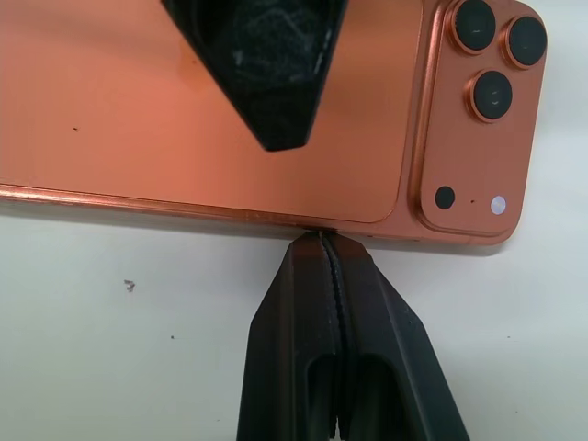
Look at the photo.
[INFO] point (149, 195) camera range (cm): 9
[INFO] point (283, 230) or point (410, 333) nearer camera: point (410, 333)
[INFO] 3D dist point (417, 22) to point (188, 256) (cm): 9
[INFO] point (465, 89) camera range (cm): 10
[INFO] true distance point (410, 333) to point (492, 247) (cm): 7
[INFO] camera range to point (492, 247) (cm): 11
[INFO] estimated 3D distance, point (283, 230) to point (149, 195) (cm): 3
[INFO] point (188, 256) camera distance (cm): 9
